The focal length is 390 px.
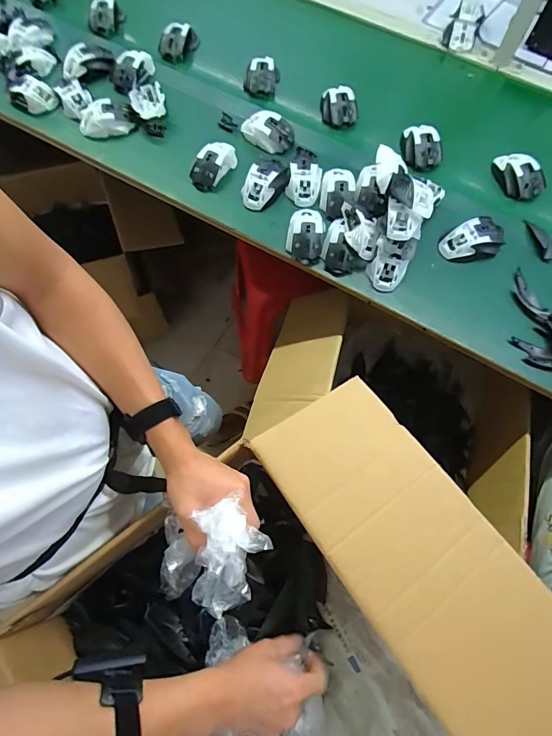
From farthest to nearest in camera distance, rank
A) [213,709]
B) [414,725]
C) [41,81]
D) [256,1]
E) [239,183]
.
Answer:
[256,1] > [41,81] > [239,183] > [414,725] > [213,709]

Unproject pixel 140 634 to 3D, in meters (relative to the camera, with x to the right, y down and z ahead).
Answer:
(-0.168, 0.333, 0.477)

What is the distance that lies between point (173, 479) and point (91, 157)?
752 millimetres

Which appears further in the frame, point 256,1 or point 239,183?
point 256,1

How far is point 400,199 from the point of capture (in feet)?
2.19

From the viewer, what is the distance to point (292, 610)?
49.8 centimetres

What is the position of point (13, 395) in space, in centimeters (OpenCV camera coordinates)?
(-20.5, 2.2, 30.6)

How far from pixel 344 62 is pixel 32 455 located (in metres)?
1.24

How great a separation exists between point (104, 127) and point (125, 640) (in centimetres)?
93.1

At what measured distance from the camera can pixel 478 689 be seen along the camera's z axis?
1.161 ft

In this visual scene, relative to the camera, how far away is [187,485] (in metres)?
0.40

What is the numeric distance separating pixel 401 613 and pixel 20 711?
1.110 ft

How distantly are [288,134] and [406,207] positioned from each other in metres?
0.31

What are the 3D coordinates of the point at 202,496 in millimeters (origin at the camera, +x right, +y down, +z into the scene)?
(-76, 133, 399)

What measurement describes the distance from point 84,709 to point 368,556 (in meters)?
0.29

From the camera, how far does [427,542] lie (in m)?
0.42

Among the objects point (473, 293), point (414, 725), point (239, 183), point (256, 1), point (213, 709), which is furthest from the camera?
point (256, 1)

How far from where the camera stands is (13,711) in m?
0.30

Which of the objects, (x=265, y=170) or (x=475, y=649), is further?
(x=265, y=170)

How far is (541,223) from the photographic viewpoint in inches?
30.79

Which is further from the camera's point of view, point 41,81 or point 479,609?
point 41,81

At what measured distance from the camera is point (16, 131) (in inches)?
43.21

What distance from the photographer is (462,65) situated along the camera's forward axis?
3.183 feet
